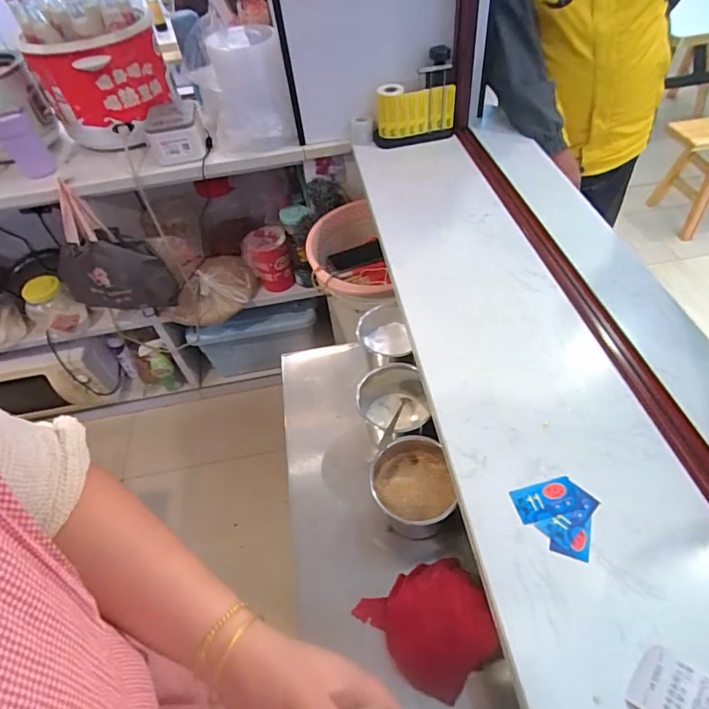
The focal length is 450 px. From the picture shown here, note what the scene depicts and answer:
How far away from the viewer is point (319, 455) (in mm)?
694

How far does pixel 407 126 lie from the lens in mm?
934

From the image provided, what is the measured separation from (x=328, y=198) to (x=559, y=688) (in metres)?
0.953

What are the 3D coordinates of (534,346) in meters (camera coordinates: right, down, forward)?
(0.242, -0.011, 0.606)

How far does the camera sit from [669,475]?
1.596ft

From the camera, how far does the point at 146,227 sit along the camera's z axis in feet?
3.984

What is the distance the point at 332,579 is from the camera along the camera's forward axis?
583 millimetres

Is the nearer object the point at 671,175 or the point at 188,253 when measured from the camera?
the point at 188,253

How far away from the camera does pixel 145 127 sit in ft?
2.993

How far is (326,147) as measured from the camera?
983 mm

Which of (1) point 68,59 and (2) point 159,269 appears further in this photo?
(2) point 159,269

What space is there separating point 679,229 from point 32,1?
1.944 m

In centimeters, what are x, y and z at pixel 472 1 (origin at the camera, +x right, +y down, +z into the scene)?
(20.5, -61.3, 78.6)

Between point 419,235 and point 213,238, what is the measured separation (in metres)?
0.759

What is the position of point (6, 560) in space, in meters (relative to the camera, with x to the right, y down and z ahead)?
(-0.143, 0.085, 0.190)

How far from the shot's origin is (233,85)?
877 mm

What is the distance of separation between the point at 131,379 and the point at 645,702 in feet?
5.109

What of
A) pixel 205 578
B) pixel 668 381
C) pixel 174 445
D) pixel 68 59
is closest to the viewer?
pixel 205 578

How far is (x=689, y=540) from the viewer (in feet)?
1.472

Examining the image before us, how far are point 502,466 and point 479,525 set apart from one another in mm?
72

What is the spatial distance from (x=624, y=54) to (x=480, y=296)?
0.609 metres

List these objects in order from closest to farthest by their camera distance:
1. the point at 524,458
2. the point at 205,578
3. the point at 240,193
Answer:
1. the point at 205,578
2. the point at 524,458
3. the point at 240,193

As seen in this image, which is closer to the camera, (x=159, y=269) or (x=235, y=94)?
(x=235, y=94)
